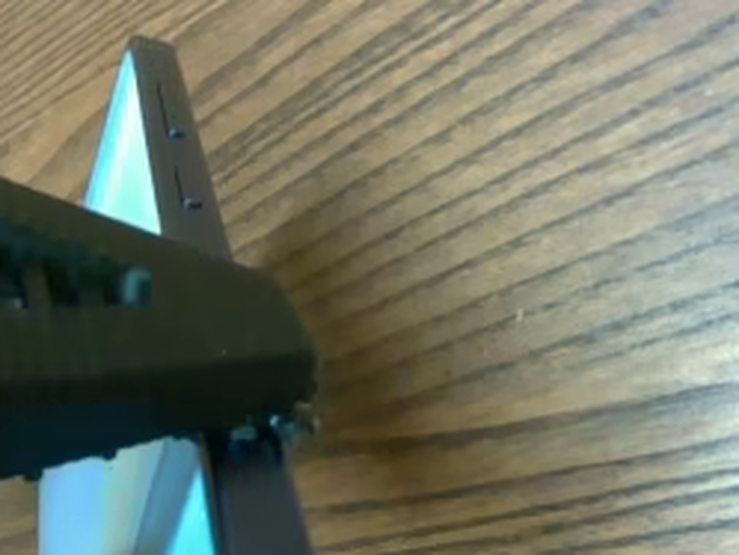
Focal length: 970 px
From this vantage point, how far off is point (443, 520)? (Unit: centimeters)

18.9 cm.

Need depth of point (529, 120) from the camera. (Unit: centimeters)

20.3 cm.

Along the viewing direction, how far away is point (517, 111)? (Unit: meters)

0.205 m.

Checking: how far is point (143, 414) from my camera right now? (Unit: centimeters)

6.7 cm.

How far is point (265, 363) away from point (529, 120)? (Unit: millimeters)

139 mm.

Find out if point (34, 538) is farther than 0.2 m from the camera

Yes.

